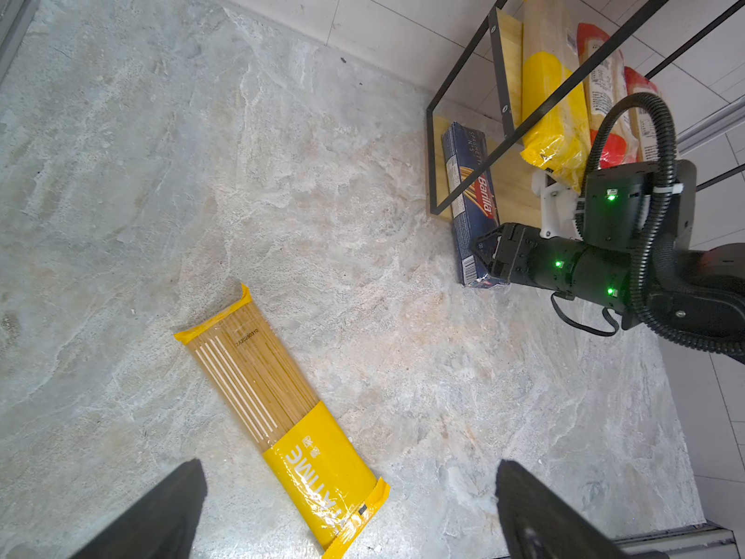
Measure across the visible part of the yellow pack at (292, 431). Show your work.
True size ≈ 25.8 cm
Opposite edges: (211, 318), (362, 529)
Size in pixels = √((362 − 211)² + (529 − 318)²) = 259 px
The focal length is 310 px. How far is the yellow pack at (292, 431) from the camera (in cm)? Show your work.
Depth = focal length × true size ÷ size in pixels = 310 × 25.8 ÷ 259 = 30.9 cm
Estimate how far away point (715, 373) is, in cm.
62.5
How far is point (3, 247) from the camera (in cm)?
29.7
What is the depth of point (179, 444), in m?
0.307
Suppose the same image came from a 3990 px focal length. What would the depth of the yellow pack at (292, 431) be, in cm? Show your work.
Depth = focal length × true size ÷ size in pixels = 3990 × 25.8 ÷ 259 = 397.5 cm
